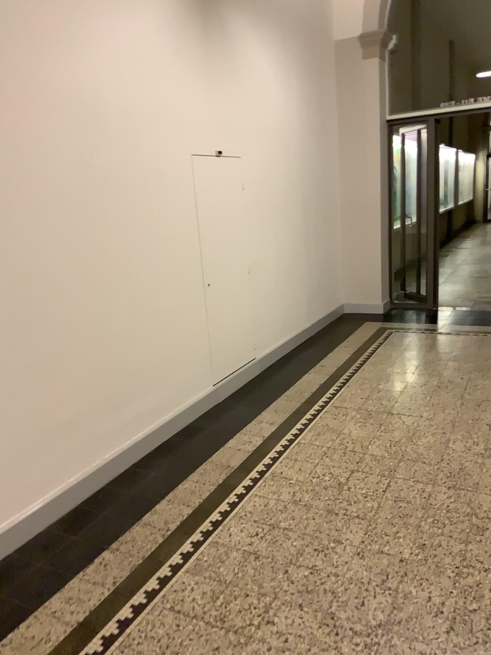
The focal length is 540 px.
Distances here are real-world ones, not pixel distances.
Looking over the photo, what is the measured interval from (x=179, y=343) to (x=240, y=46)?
7.63 ft

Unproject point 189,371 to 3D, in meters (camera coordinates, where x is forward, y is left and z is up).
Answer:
(3.69, 0.38, -0.34)

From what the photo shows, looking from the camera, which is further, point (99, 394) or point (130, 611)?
point (99, 394)

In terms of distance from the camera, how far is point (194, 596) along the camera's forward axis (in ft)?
6.67

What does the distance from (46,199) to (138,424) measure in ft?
4.65

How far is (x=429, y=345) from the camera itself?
15.8 feet

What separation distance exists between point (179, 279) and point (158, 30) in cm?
148

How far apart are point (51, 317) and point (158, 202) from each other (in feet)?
3.56

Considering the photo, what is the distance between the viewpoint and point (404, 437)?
125 inches

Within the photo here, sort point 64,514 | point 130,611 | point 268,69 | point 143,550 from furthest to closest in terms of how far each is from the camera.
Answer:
point 268,69, point 64,514, point 143,550, point 130,611

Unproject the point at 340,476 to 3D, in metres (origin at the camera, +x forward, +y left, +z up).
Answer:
(2.81, -0.50, -0.81)

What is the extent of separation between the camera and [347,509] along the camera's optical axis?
99.1 inches

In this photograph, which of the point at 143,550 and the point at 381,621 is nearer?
the point at 381,621

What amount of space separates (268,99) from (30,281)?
2.94 m

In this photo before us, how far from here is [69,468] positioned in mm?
2734

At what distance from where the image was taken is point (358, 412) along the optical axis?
3.59m

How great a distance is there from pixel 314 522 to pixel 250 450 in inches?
31.1

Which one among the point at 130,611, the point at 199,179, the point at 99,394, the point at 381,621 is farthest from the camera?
the point at 199,179

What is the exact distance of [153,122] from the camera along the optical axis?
10.5 ft

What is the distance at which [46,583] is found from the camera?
216 cm

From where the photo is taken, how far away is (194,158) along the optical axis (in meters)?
3.61

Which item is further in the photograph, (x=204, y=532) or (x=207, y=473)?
(x=207, y=473)

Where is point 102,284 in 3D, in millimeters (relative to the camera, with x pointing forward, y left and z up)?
(2889, 757, 193)
